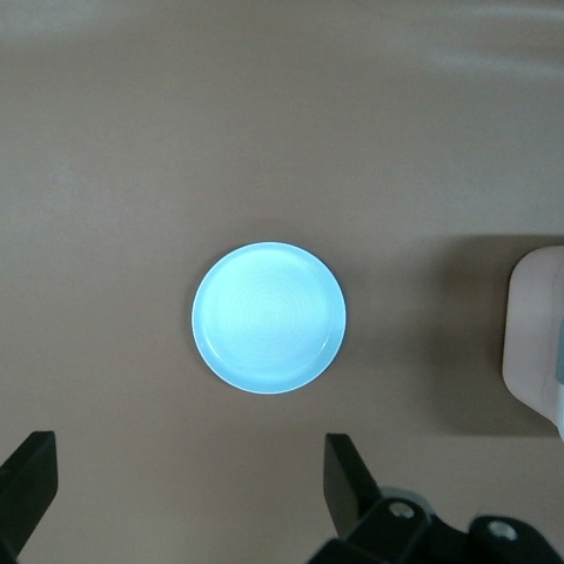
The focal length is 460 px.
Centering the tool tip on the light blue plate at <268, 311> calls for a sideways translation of 7.1cm to the right.
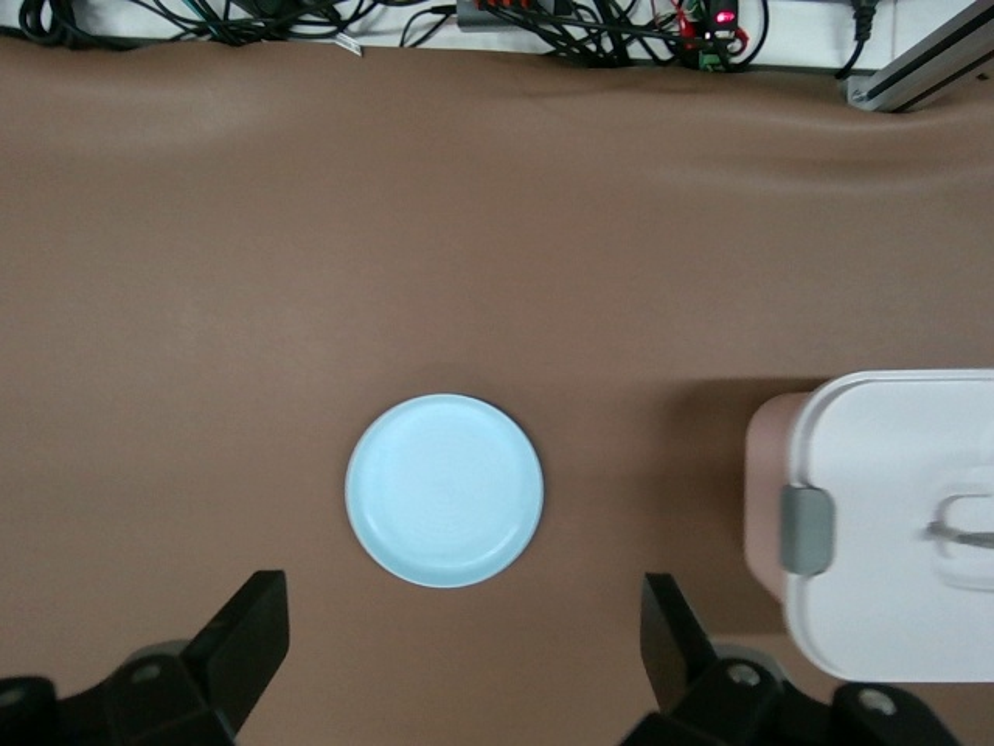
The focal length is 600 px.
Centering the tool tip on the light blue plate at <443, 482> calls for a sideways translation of 4.8cm to the left.
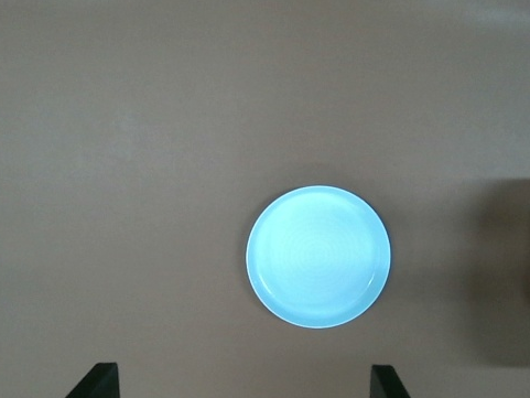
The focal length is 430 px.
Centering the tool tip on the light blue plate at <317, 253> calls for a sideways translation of 7.1cm to the right.
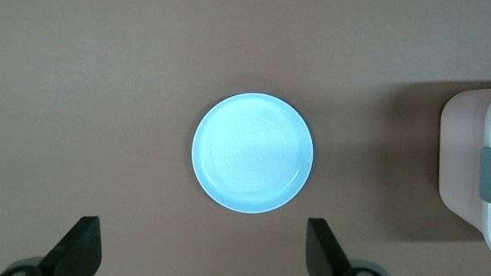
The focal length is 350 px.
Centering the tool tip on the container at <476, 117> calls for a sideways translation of 33.3cm to the right.
